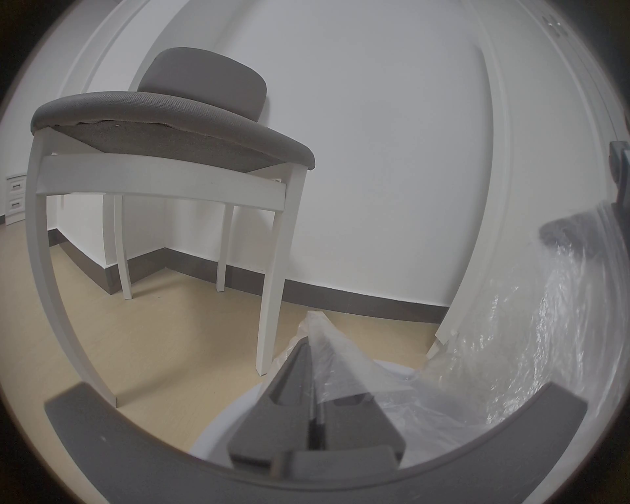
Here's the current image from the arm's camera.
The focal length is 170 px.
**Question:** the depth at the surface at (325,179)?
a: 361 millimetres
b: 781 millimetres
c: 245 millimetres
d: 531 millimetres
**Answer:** d: 531 millimetres

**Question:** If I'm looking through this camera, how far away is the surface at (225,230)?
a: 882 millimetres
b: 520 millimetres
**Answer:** b: 520 millimetres

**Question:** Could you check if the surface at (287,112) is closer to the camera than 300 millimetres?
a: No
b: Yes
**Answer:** a: No

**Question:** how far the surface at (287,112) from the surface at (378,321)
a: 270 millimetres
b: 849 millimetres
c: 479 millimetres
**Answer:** b: 849 millimetres

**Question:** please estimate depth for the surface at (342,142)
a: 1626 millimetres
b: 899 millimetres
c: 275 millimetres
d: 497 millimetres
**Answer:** d: 497 millimetres

